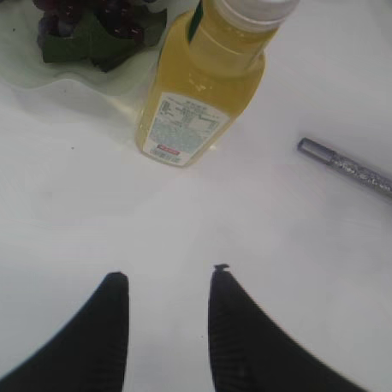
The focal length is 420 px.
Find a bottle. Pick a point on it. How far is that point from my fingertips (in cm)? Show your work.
Where the fingertips would meet: at (170, 302), depth ≈ 12.0 cm
Bottle: at (204, 80), depth ≈ 22.9 cm
Forward = object depth − fingertip depth = 22.9 − 12.0 = 10.9 cm
Right of the fingertips ≈ 2.1 cm
Down from the fingertips ≈ -9.2 cm
Straight-line distance = √(forward² + right² + down²) = √(10.9² + 2.1² + (-9.2)²) = 14.4 cm
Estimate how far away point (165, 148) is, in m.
0.323
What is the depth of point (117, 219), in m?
0.342
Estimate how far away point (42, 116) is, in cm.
34.7
